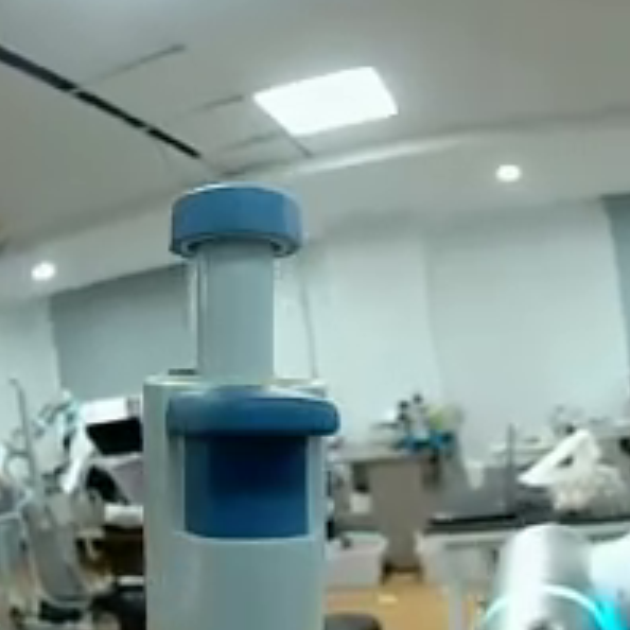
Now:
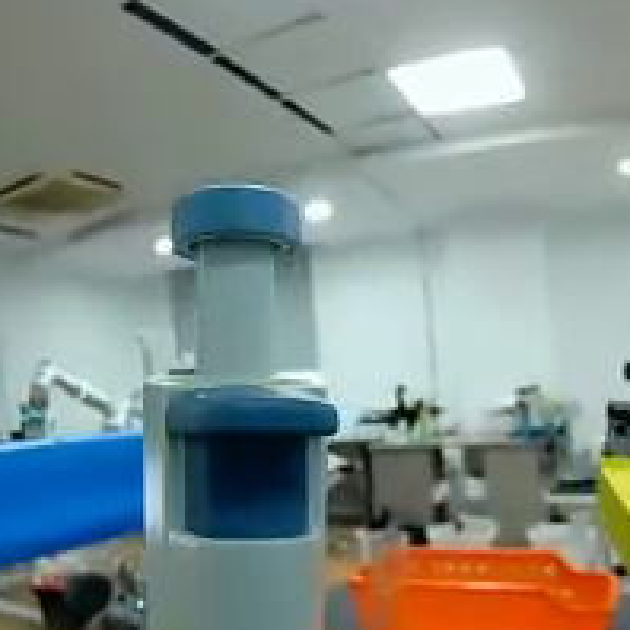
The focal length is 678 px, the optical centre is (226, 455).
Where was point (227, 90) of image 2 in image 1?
[90, 123]
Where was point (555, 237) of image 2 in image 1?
[434, 244]
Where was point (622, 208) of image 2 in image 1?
[502, 214]
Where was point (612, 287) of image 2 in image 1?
[494, 293]
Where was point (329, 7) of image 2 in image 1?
[191, 39]
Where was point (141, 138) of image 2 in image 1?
[9, 174]
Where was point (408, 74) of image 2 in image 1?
[276, 97]
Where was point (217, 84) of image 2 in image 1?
[80, 117]
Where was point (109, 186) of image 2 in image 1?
out of view
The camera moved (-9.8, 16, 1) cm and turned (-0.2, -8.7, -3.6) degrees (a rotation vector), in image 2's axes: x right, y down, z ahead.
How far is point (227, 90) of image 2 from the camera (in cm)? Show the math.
Match in image 1: (90, 123)
Lens distortion: too large to triangulate
Estimated depth ≈ 300.2 cm
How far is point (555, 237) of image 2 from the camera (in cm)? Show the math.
Match in image 1: (434, 244)
Lens distortion: too large to triangulate
Estimated depth ≈ 477.7 cm
